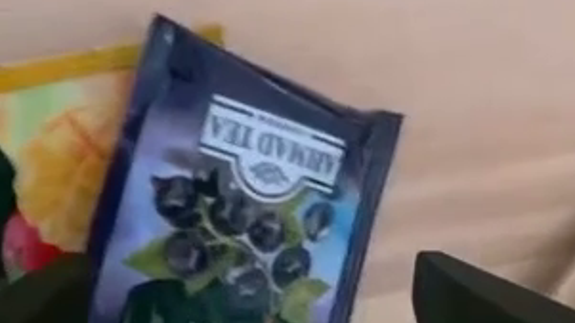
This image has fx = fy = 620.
camera-to-spot at (255, 151) distance:
0.13m
camera-to-spot at (23, 65) distance:
0.12m
camera-to-spot at (54, 224) distance:
0.12m
camera-to-spot at (176, 285) distance:
0.12m
camera-to-spot at (402, 125) distance:
0.15m
